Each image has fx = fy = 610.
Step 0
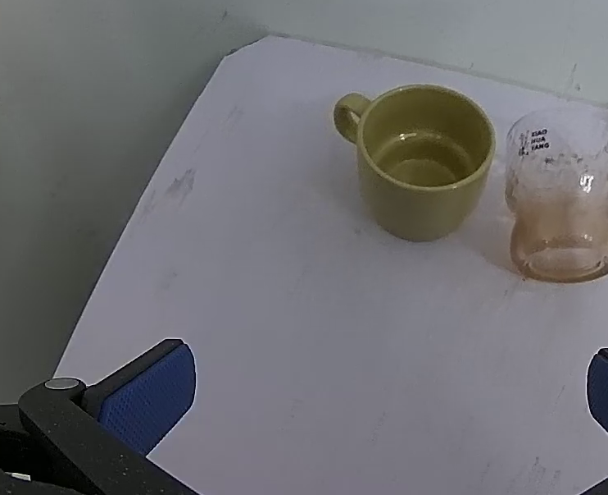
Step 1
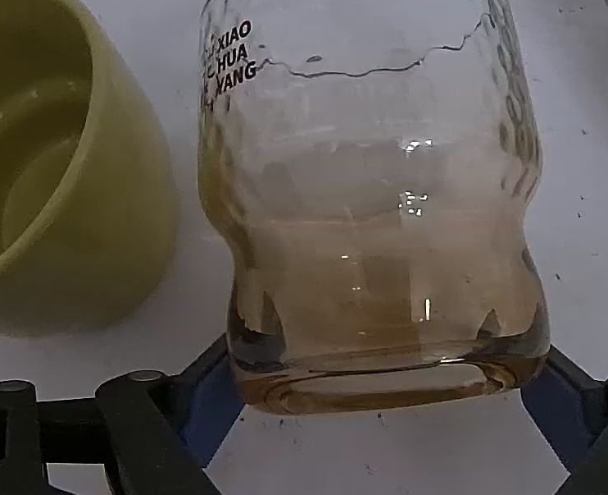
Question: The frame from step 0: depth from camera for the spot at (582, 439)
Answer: 0.346 metres

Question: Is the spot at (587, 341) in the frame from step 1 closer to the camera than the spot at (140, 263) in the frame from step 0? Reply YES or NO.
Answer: YES

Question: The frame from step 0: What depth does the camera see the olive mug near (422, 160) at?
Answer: 0.426 metres

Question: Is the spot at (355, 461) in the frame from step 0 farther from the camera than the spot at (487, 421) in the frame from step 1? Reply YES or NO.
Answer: YES

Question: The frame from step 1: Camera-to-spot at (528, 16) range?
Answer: 0.197 metres

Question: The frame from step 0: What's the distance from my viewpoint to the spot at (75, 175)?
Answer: 0.845 metres

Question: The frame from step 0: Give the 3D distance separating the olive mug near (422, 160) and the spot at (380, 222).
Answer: 0.053 metres

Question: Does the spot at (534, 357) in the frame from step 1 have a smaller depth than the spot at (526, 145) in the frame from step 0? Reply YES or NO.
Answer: YES

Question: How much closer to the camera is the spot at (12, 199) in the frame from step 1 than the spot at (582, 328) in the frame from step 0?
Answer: 0.196 metres

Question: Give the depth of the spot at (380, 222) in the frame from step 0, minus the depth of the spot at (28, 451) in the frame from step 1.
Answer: 0.351 metres

